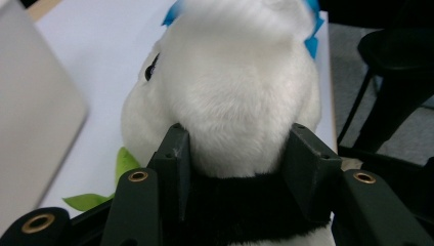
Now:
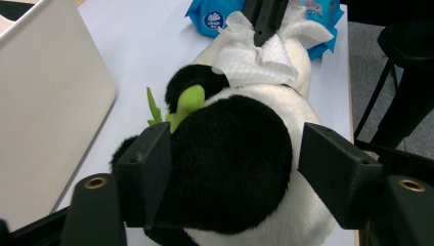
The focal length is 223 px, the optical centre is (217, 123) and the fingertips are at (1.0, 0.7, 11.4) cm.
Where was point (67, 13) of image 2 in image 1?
[21, 30]
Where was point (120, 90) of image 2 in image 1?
[91, 108]
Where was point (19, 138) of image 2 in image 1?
out of view
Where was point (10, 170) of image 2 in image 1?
out of view
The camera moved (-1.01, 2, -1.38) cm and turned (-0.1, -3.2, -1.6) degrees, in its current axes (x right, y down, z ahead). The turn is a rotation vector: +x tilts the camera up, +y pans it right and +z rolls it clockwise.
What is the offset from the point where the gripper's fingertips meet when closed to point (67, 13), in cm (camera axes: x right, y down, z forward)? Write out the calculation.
In image 1: (21, 30)
Lens distortion: small
With the camera's turn undone = (21, 30) rotated by (0.1, 3.2, 1.6) degrees = (44, 29)
Shift in x = 44 - 67 = -23 px
Pixels from centre = 44 - 217 = -173 px
Depth = (focal length × move right - pixels from centre × move ahead) / shift = (223 × (-1.01) - (-173) × (-1.38)) / (-23) = (-225.23 - 238.74) / (-23) = -463.97 / (-23) = 20.2 cm
Right of the camera ≈ -13.8 cm
Down from the camera ≈ -10.0 cm
Offset = (right, down, depth) - fingertips = (-13.8, -10.0, 20.2) - (1.0, 0.7, 11.4) = (-14.8, -10.7, 8.8) cm
Between the fingers? no
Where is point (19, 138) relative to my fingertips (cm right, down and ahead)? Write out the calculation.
In image 1: out of view, so can't triangulate
Estimated depth ≈ 17.1 cm
Right of the camera = (x - centre x) × depth / focal length = (19 - 217) × 17.1 / 223 = -15.2 cm
Down from the camera = (y - centre y) × depth / focal length = (138 - 123) × 17.1 / 223 = 1.2 cm
Offset = (right, down, depth) - fingertips = (-15.2, 1.2, 17.1) - (1.0, 0.7, 11.4) = (-16.2, 0.5, 5.7) cm
Between the fingers? no
